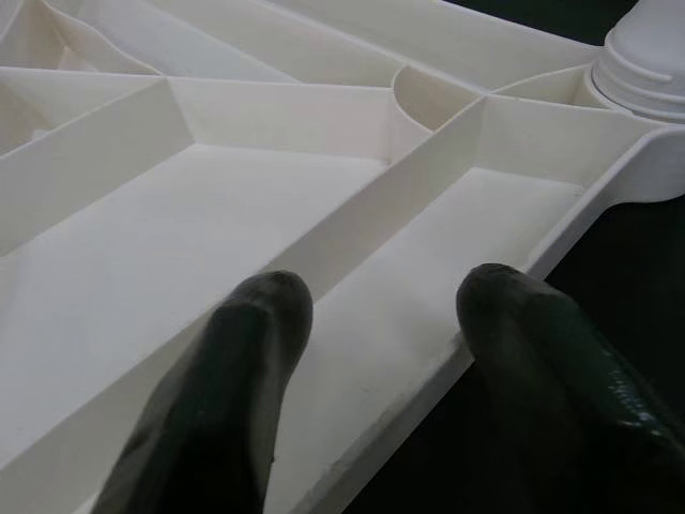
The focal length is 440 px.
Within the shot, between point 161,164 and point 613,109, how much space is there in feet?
0.63

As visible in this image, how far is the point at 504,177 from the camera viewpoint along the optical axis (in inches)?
7.23

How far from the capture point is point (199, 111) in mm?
204

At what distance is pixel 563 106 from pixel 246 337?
0.15 meters

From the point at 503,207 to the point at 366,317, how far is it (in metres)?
0.07

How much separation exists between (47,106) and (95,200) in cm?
6.0

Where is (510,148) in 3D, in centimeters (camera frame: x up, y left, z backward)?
(4.3, -6.7, -18.0)

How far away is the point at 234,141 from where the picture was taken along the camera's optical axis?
0.21m

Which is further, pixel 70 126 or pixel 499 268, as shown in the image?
pixel 70 126

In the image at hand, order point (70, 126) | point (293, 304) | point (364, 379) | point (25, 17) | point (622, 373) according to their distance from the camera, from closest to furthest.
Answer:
point (622, 373), point (293, 304), point (364, 379), point (70, 126), point (25, 17)

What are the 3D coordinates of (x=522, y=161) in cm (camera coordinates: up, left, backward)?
(3.8, -7.3, -18.1)

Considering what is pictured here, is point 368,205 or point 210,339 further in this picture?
point 368,205

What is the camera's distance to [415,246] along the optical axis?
0.16m

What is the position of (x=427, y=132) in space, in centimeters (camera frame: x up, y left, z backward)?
(4.8, -3.2, -17.3)

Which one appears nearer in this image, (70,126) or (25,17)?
(70,126)

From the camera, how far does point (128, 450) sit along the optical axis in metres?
0.06

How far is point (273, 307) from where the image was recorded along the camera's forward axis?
77 millimetres

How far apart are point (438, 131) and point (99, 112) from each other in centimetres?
13.6

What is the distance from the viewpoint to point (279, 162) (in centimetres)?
20.4

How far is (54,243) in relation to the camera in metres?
0.17

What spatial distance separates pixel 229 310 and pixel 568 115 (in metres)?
0.15

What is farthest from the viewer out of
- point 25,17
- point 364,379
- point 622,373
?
point 25,17

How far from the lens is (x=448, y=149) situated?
0.17 meters
